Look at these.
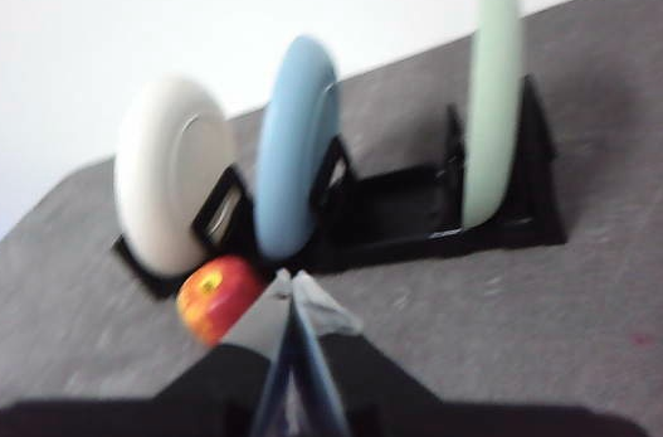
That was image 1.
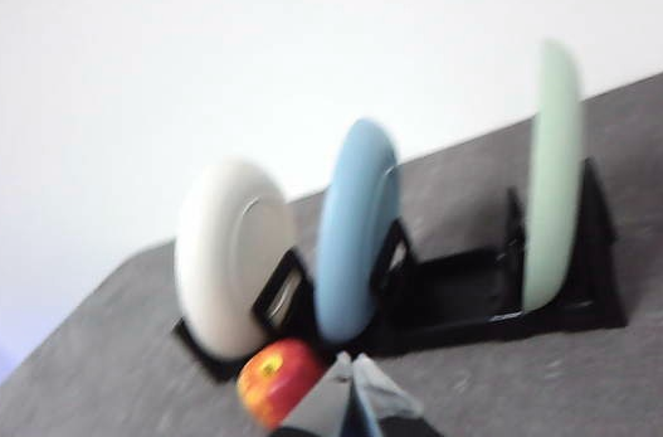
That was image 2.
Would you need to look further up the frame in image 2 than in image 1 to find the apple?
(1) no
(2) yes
(1) no
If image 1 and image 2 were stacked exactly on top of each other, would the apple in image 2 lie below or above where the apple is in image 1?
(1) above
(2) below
(2) below
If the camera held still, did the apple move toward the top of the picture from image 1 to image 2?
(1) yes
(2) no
(2) no
